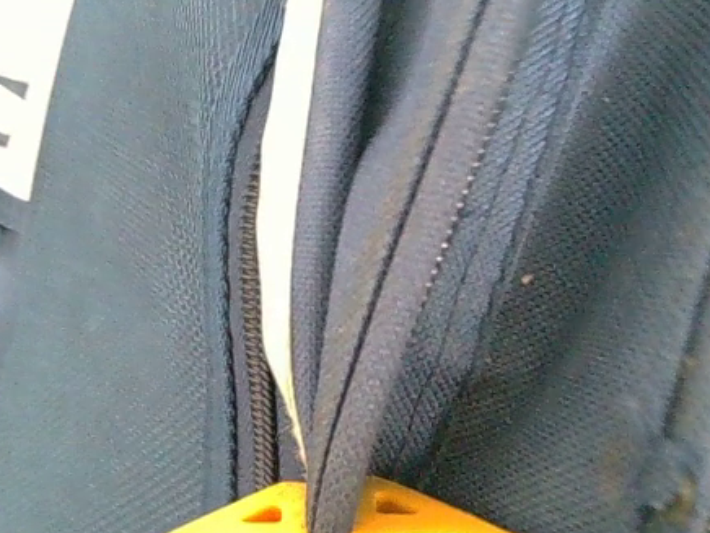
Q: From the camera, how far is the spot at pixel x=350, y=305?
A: 7.6 centimeters
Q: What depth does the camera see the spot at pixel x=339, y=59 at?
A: 8.4 centimeters
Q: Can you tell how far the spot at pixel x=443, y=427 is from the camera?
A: 9.0 centimeters
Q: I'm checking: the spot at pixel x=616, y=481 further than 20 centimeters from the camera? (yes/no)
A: No
